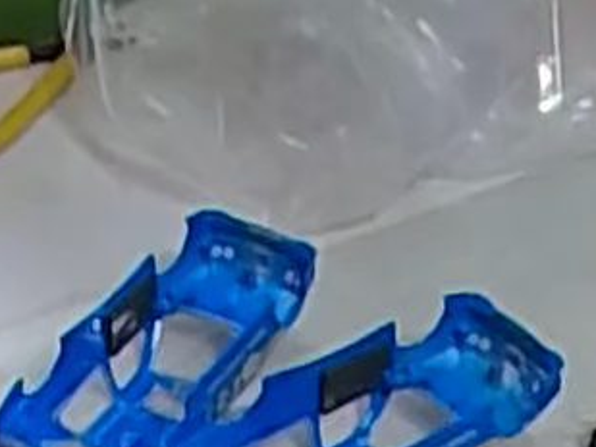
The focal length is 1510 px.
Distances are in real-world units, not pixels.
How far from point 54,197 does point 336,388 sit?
0.617 ft

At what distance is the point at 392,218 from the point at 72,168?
0.458ft

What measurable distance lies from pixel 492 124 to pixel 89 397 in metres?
0.232

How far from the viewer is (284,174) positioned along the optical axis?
622 millimetres

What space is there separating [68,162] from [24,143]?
0.076 ft

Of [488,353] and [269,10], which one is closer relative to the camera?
[488,353]

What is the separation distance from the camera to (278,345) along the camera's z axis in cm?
52.6

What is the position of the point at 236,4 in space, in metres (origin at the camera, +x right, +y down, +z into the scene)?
(-0.027, -0.096, 0.669)

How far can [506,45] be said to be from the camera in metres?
0.672

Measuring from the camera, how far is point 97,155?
0.660 m

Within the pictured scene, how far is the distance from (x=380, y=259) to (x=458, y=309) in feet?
0.324

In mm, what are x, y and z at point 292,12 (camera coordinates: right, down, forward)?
(-3, -93, 665)

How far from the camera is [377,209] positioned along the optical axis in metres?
0.624

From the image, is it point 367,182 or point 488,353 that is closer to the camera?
point 488,353

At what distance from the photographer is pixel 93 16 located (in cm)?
66.4

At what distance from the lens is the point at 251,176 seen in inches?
24.94

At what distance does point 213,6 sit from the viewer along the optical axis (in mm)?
671

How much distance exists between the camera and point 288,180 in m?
0.617

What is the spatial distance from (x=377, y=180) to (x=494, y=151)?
0.072 meters

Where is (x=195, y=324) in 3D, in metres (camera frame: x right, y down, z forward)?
(-0.037, 0.036, 0.543)

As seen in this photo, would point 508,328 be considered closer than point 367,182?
Yes
